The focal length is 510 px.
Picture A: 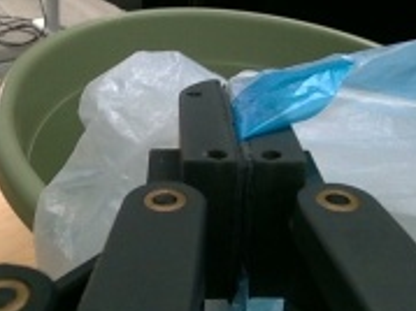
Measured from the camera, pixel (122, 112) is 15.6 cm away.
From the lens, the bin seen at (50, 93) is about 22.2 cm away.
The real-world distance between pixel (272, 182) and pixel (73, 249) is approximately 5.1 cm.
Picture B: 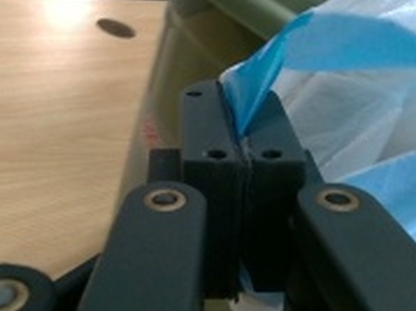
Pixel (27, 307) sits 6.1 cm from the camera.
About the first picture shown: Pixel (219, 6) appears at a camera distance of 174.6 cm.
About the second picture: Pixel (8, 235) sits 30.0 cm from the camera.
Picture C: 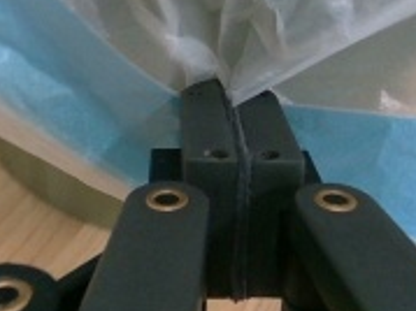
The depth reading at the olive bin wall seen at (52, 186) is 18.2 cm.
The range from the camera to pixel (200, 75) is 11.1 cm.
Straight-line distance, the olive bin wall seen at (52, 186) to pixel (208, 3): 10.5 cm.
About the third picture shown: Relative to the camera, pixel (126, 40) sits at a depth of 10.9 cm.
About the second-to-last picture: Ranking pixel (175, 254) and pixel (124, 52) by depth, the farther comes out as pixel (124, 52).
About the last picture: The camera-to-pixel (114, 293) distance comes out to 6.0 cm.
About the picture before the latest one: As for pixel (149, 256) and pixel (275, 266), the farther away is pixel (275, 266).
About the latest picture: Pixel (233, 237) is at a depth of 8.7 cm.
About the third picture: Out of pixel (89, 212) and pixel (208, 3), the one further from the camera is pixel (89, 212).
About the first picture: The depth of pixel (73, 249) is 11.2 cm.
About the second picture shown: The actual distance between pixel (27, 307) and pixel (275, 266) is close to 4.6 cm.
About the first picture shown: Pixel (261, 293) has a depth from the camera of 9.3 cm.
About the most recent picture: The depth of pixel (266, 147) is 8.9 cm.
